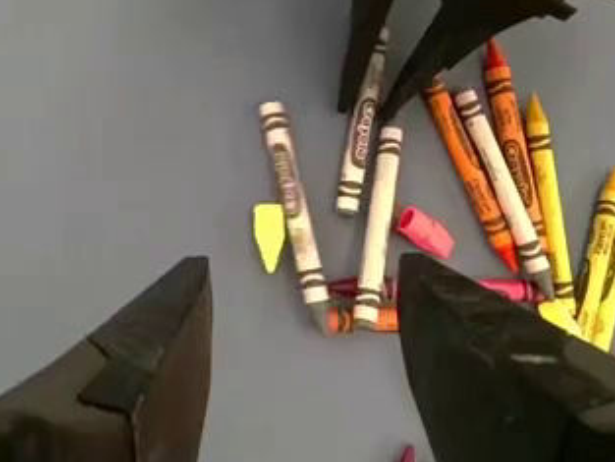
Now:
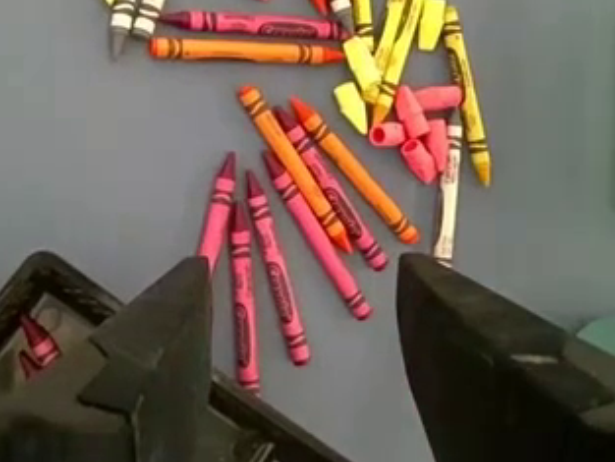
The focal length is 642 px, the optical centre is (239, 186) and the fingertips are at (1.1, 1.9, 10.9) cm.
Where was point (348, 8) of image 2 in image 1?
[547, 269]
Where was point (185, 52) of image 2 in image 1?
[359, 323]
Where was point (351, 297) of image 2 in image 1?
out of view
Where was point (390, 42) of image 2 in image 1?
[595, 303]
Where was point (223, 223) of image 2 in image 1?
out of view
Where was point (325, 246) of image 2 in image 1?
out of view
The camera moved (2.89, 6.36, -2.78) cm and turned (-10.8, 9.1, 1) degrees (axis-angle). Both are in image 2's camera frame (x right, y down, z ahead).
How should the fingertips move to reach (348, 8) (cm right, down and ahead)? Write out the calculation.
Same point in image 1: (547, 269)
Lens distortion: small
With the camera's turn undone = (547, 269) rotated by (10.8, -9.1, -1) degrees = (428, 142)
Disparity in y = 142 - 8 = 134 px
Pixels from centre = 142 - 186 = -44 px
Depth = (focal length * move down - pixels from centre * move ahead) / disparity = (642 * 6.36 - (-44) * (-2.78)) / 134 = (4083.12 - 122.32) / 134 = 3960.8 / 134 = 29.6 cm
Right of the camera = (x - centre x) * depth / focal length = (348 - 239) * 29.6 / 642 = 5.0 cm
Down from the camera = (y - centre y) * depth / focal length = (8 - 186) * 29.6 / 642 = -8.2 cm
From the fingertips = (right, down, depth) - fingertips = (5.0, -8.2, 29.6) - (1.1, 1.9, 10.9) = (3.9, -10.1, 18.7) cm
Between the fingers? no
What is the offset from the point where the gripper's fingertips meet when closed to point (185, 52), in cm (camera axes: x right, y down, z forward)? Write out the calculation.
Same point in image 1: (359, 323)
Lens distortion: small
With the camera's turn undone = (359, 323) rotated by (10.8, -9.1, -1) degrees = (255, 197)
Disparity in y = 197 - 52 = 145 px
Pixels from centre = 197 - 186 = 11 px
Depth = (focal length * move down - pixels from centre * move ahead) / disparity = (642 * 6.36 - 11 * (-2.78)) / 145 = (4083.12 - (-30.58)) / 145 = 4113.7 / 145 = 28.4 cm
Right of the camera = (x - centre x) * depth / focal length = (185 - 239) * 28.4 / 642 = -2.4 cm
Down from the camera = (y - centre y) * depth / focal length = (52 - 186) * 28.4 / 642 = -5.9 cm
From the fingertips = (right, down, depth) - fingertips = (-2.4, -5.9, 28.4) - (1.1, 1.9, 10.9) = (-3.5, -7.8, 17.5) cm
Between the fingers? no
